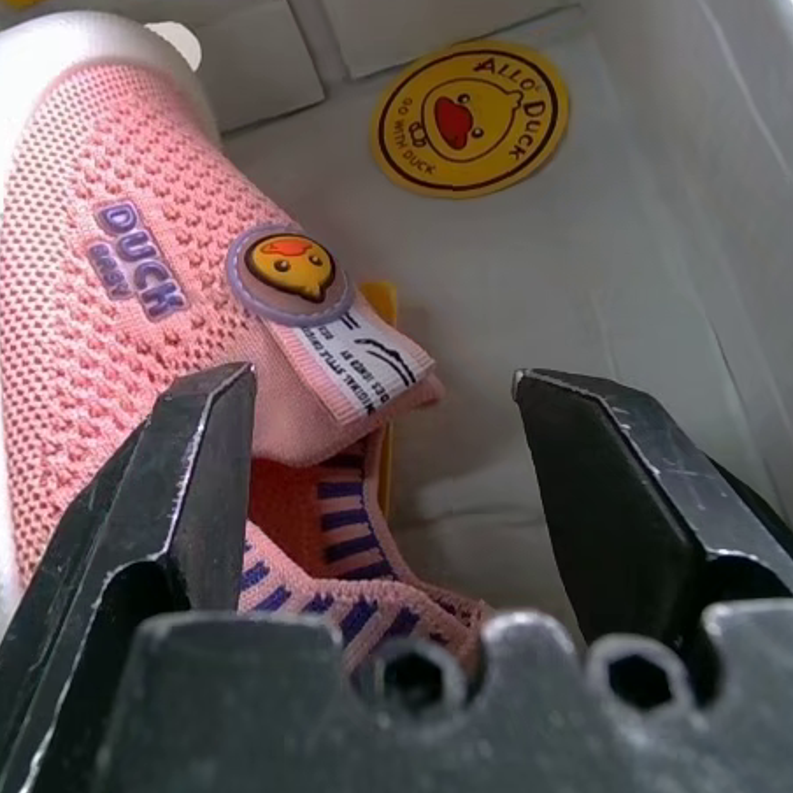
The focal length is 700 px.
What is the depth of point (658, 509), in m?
0.07
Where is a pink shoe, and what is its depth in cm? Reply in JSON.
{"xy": [85, 258], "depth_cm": 11.5}
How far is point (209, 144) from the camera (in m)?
0.14
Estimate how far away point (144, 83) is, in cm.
13.7
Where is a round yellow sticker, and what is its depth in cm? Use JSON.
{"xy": [474, 114], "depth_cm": 16.8}
